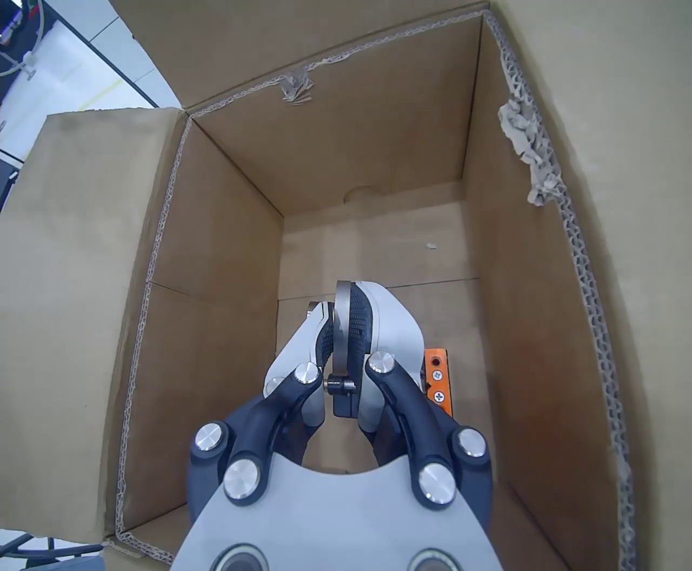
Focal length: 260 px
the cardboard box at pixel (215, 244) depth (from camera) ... 22.1 centimetres
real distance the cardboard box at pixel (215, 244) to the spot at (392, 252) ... 17.0 centimetres
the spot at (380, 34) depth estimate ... 15.4 centimetres
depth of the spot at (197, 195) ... 20.6 centimetres
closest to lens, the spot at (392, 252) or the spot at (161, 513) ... the spot at (161, 513)
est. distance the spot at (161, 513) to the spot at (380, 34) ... 32.5 centimetres
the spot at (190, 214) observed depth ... 19.8 centimetres
